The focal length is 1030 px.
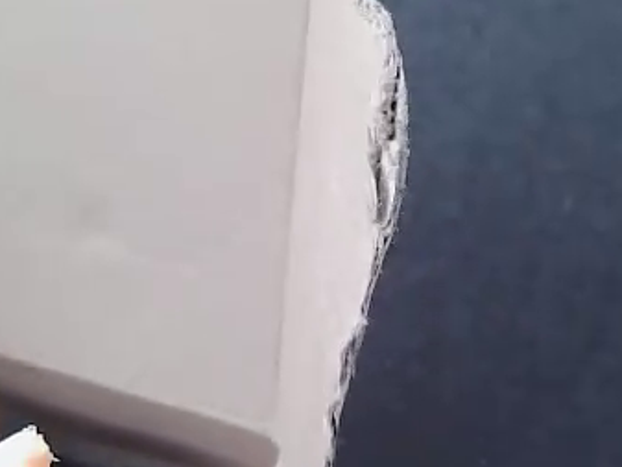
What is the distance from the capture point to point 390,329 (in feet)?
1.040

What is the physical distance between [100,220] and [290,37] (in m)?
0.059

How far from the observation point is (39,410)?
309 mm

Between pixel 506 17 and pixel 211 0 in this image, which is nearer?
pixel 211 0

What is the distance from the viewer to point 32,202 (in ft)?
0.722

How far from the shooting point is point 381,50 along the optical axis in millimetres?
113

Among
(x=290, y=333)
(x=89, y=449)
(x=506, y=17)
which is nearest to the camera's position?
(x=290, y=333)

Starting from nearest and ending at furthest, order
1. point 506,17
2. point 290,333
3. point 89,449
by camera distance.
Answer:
point 290,333 < point 89,449 < point 506,17

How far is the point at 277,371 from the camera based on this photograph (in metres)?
0.210

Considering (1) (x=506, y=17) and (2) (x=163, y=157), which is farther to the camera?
(1) (x=506, y=17)

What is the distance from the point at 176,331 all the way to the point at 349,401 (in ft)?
0.346

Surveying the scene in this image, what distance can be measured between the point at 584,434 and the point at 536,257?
6.0 centimetres

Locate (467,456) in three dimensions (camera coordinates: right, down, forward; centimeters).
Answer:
(4.6, 6.6, 29.4)

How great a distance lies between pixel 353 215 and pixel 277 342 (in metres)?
0.089

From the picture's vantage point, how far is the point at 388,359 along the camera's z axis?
31.3 cm

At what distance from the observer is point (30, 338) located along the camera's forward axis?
0.758 feet

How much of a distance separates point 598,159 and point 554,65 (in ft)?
0.135

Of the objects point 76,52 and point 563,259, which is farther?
point 563,259

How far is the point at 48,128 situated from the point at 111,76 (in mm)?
20

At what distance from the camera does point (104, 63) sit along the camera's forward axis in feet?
0.669

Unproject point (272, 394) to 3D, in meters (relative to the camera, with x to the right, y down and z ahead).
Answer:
(-0.008, 0.034, 0.213)

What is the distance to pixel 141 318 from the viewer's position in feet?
0.719

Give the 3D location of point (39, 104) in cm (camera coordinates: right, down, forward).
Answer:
(-5.9, -2.9, 21.2)
